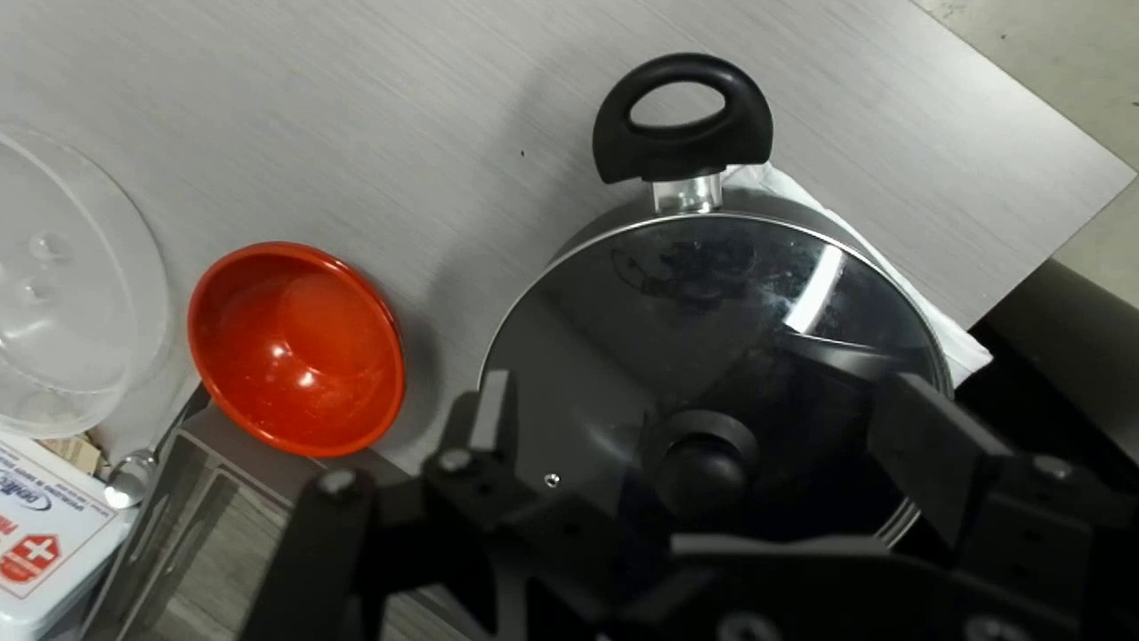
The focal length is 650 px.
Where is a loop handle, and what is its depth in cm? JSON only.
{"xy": [680, 153], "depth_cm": 30.2}
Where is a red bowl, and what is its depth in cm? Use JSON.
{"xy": [297, 347], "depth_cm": 50.9}
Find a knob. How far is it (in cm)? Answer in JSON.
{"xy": [703, 462], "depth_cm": 30.5}
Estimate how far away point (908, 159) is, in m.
0.398
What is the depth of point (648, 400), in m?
0.334
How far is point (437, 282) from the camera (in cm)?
48.0
